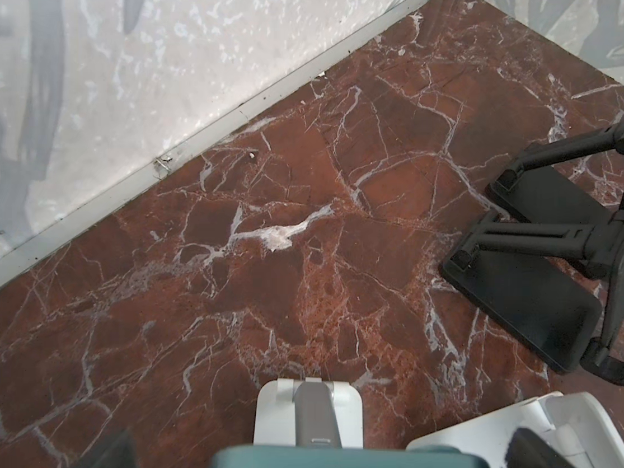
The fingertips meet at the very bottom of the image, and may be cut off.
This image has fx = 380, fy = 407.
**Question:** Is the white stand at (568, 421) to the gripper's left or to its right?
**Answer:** right

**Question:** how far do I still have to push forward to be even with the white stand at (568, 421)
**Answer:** 5.4 centimetres

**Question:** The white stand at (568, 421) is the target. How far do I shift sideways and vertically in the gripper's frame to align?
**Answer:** right: 11.1 centimetres, down: 5.9 centimetres

